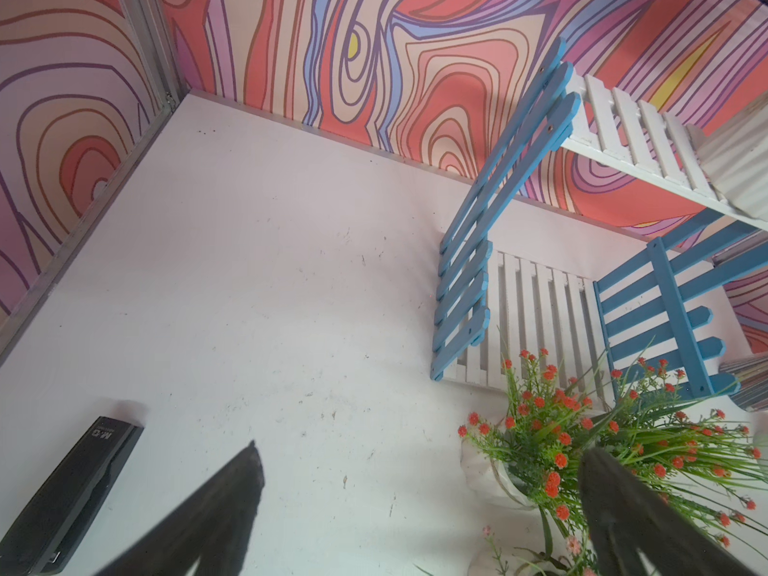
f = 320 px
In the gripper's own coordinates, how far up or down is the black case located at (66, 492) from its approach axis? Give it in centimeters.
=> down: 15.8 cm
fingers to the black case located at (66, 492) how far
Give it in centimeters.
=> 32.6 cm
